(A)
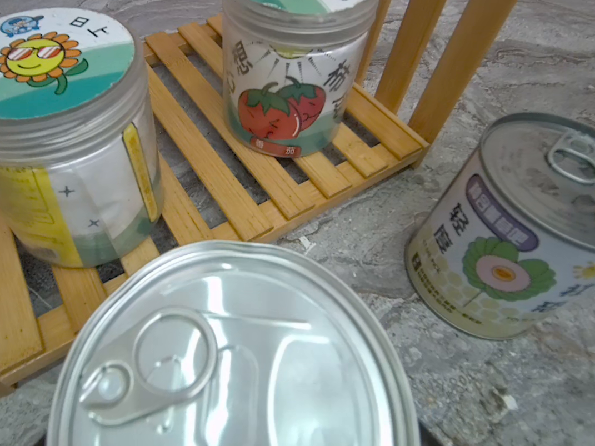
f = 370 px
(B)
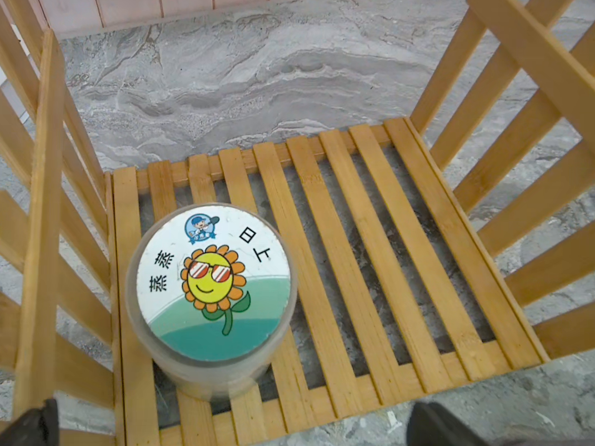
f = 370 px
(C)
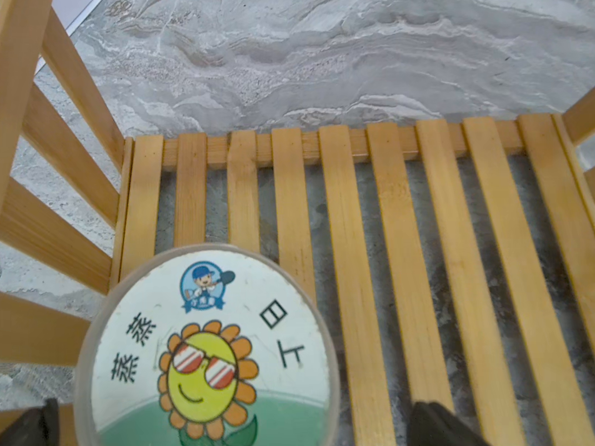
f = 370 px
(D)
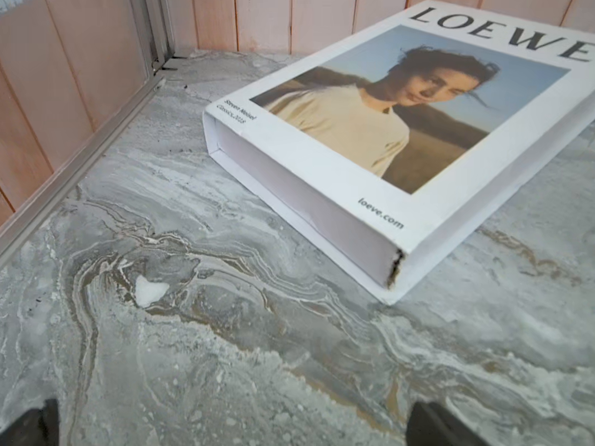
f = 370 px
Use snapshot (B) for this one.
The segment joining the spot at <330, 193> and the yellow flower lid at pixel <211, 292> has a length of 18.4 cm.
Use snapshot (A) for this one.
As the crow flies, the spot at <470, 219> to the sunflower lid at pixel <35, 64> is 19.2 cm.
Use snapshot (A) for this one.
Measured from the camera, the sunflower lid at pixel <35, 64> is 12.6 cm away.
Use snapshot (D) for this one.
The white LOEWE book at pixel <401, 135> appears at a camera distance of 23.6 cm.
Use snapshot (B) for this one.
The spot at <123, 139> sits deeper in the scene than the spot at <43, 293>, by 20.0 cm.
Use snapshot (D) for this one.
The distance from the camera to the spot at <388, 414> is 17.3 cm.
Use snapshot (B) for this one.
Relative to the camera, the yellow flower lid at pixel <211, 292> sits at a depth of 17.1 cm.
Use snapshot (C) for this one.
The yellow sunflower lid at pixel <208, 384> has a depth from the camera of 11.3 cm.
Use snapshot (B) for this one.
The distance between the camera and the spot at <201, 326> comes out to 16.4 cm.
